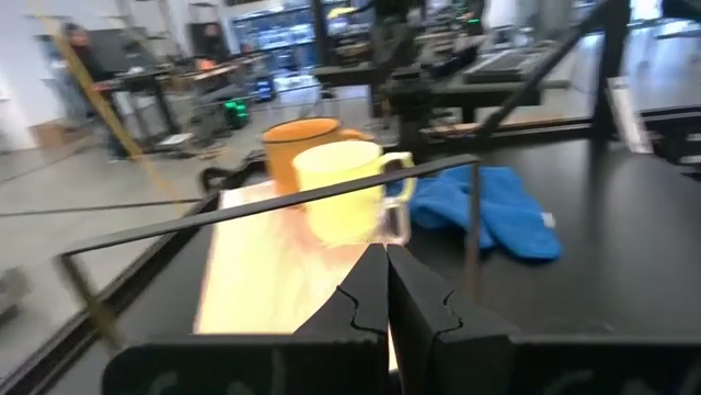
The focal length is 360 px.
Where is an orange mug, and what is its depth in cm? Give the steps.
Location: (296, 136)
Edges: (267, 171), (338, 120)
Size in the image = √((338 − 267)² + (171 − 120)²) = 87 px
Real size ≈ 11.7 cm
Distance = focal length × real size ÷ size in the image = 360 × 11.7 ÷ 87 = 48.4 cm
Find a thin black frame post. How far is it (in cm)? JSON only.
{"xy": [617, 18], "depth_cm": 62.0}
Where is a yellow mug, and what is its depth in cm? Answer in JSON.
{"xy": [346, 215], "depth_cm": 29.6}
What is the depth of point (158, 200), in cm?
296.4
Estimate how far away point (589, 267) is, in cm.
35.7
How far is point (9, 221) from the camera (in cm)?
322.0
